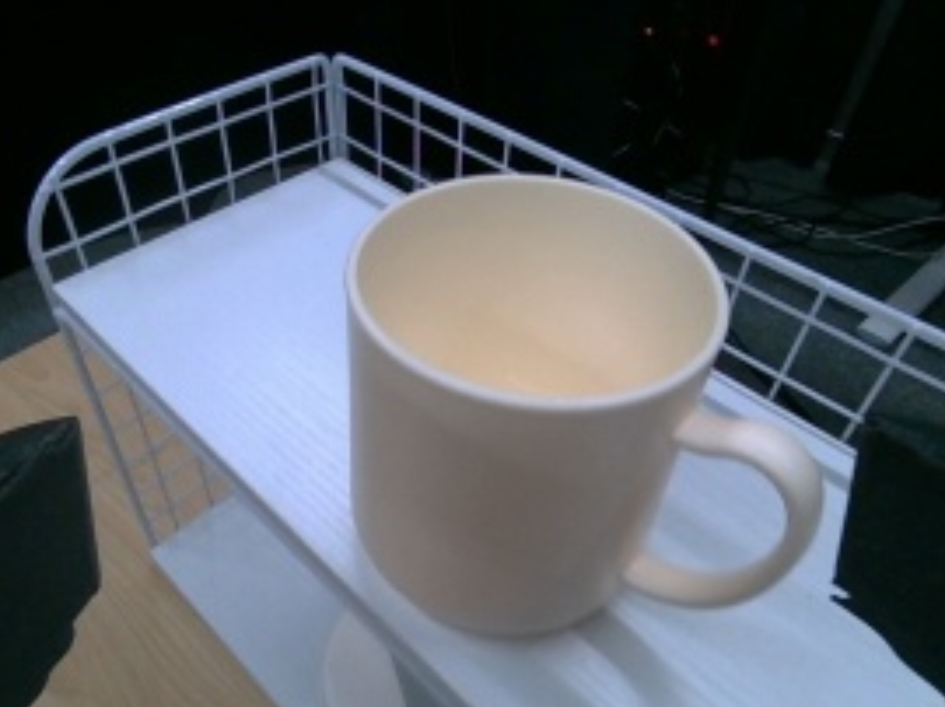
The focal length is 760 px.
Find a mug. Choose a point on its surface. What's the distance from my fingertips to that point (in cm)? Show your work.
Where the fingertips would meet: pixel (457, 425), depth ≈ 11.2 cm
Mug: pixel (540, 302), depth ≈ 20.9 cm
Ahead = object depth - fingertip depth = 20.9 - 11.2 = 9.7 cm
Right of the fingertips ≈ 3.0 cm
Down from the fingertips ≈ -2.8 cm
Distance = sqrt(ahead^2 + right^2 + down^2) = sqrt(9.7^2 + 3.0^2 + (-2.8)^2) = 10.5 cm
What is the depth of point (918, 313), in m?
1.596
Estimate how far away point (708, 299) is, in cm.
16.3
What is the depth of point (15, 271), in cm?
142.4
